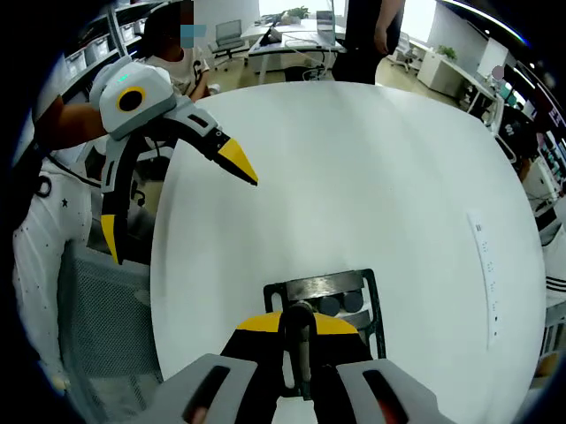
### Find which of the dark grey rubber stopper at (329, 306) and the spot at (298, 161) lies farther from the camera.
The spot at (298, 161).

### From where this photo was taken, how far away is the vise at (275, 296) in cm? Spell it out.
Twenty-one centimetres.

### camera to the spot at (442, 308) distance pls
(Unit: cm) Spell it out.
Nineteen centimetres.

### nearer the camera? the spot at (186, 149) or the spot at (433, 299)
The spot at (433, 299).

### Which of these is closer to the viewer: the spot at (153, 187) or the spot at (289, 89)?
The spot at (289, 89).

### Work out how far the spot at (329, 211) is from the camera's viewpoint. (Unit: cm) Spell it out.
Twenty-five centimetres.

